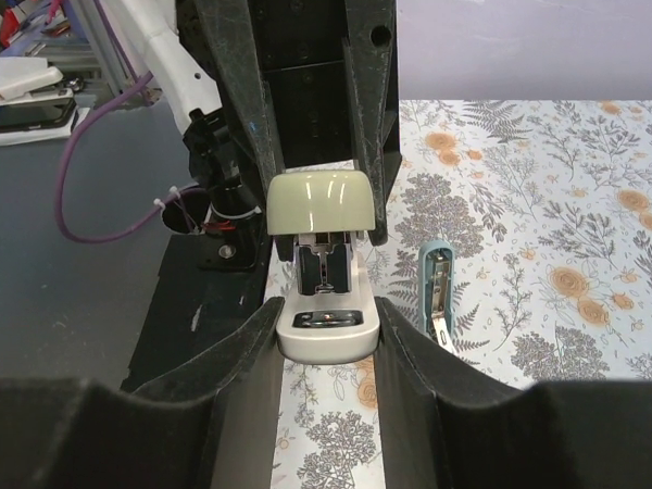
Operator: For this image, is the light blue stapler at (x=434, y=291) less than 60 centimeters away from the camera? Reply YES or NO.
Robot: YES
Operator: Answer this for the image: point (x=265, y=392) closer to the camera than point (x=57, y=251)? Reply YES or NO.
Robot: YES
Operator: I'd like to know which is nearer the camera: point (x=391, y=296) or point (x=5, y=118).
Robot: point (x=391, y=296)
